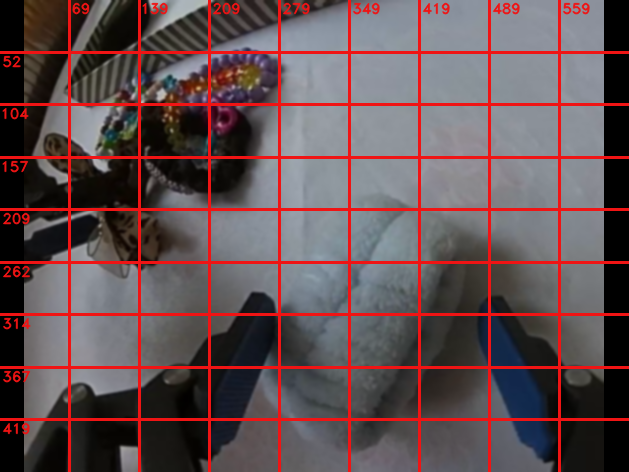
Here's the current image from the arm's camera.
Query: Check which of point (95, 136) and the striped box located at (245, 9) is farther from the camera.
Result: point (95, 136)
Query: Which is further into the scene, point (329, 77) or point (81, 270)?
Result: point (81, 270)
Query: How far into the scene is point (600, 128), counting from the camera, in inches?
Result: 4.5
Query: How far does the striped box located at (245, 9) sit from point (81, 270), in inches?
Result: 8.9
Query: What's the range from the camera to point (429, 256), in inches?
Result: 4.2
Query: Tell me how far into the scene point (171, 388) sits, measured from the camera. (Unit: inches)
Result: 3.0
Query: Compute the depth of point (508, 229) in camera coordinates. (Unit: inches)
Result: 4.9
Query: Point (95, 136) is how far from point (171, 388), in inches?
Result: 12.4
